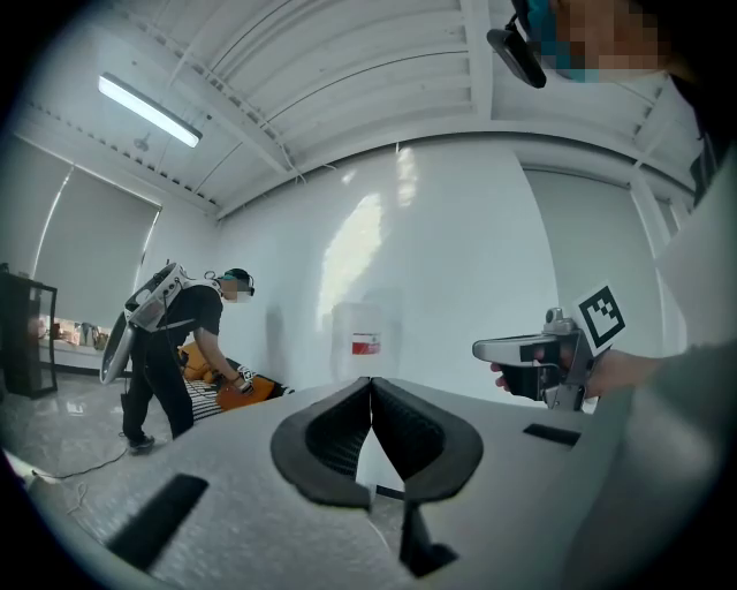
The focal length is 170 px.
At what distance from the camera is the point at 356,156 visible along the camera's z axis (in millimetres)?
1464

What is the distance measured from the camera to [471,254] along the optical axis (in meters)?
0.928

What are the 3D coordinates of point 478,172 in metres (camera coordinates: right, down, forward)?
(0.801, -0.888, 0.989)

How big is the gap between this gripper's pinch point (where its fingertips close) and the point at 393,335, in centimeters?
93.1

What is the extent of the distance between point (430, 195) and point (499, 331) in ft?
3.247

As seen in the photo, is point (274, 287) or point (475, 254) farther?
point (274, 287)

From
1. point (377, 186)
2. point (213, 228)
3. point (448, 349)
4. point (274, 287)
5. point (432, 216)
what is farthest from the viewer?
point (213, 228)

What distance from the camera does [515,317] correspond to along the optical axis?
77.4cm

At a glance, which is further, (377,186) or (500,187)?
(377,186)

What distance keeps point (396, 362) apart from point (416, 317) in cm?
28.9

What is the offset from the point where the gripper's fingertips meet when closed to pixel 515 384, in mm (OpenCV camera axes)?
(190, 70, 67)

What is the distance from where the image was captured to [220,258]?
213.0 cm

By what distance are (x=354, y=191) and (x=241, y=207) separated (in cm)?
212.7

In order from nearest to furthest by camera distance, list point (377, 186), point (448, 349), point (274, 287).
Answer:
1. point (448, 349)
2. point (377, 186)
3. point (274, 287)

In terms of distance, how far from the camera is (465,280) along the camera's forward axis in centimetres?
91.5

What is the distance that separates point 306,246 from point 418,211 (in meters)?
0.948

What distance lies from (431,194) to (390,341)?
3.439 ft

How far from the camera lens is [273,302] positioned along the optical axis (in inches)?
57.07

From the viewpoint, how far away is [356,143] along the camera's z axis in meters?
1.262

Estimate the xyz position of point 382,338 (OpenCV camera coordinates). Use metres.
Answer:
(0.084, 0.272, 1.027)

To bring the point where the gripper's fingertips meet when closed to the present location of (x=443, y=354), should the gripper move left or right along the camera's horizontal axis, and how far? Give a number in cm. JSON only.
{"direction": "right", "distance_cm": 40.6}

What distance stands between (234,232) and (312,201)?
1.556 m

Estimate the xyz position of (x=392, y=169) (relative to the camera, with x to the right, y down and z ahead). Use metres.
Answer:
(0.194, -1.037, 1.266)

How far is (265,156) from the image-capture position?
50.36 inches

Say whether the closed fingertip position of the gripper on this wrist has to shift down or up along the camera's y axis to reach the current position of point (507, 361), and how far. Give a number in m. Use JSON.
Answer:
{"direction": "down", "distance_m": 0.027}

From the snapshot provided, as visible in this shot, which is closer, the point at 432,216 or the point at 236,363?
the point at 432,216

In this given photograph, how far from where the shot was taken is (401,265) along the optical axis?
1078 millimetres
